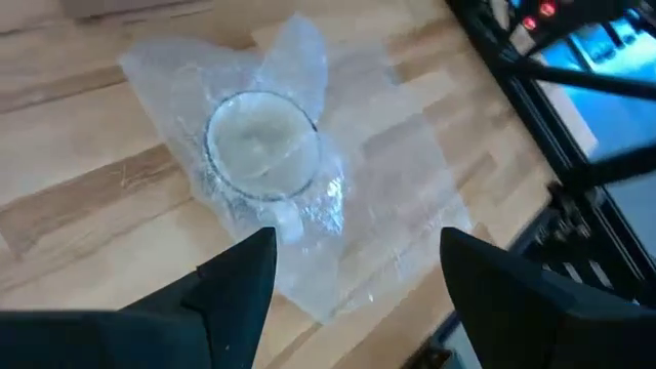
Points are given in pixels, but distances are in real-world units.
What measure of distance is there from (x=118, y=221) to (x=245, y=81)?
0.623 ft

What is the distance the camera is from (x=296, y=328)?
31.2 centimetres

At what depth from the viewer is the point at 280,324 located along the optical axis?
12.09 inches

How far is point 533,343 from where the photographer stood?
0.065 meters

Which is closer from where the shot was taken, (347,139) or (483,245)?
(483,245)

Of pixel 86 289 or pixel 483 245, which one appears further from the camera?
pixel 86 289

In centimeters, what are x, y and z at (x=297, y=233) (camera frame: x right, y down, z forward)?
(-3.4, 4.6, 34.0)

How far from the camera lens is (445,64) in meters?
0.520

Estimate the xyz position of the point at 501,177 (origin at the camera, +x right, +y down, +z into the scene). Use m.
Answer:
(0.256, -0.015, 0.496)

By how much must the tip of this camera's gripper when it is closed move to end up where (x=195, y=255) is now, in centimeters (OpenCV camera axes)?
(-13.0, 4.1, 18.4)

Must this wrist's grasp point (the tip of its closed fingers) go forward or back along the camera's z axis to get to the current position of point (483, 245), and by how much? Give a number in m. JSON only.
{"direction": "back", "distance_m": 0.020}

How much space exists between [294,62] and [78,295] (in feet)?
1.034

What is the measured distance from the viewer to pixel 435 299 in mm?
385

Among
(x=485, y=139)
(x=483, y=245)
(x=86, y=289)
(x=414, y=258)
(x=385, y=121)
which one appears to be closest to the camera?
(x=483, y=245)

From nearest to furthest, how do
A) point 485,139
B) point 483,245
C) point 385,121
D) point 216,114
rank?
point 483,245 → point 216,114 → point 385,121 → point 485,139

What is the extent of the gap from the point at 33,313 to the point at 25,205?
0.299 meters

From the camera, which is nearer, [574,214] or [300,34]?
[300,34]

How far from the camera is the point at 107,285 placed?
0.261 m

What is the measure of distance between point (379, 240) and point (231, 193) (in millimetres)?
171

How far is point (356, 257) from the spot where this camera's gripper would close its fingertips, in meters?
0.257

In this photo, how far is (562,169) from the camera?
540 millimetres

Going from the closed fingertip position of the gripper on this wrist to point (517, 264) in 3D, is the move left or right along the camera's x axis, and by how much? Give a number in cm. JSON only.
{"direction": "right", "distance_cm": 3.3}

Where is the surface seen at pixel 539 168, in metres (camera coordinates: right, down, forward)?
(0.342, -0.032, 0.540)

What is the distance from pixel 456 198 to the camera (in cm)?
44.6

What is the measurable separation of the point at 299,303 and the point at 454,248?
252 millimetres

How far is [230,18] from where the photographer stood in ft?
1.245

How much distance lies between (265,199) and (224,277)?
268 millimetres
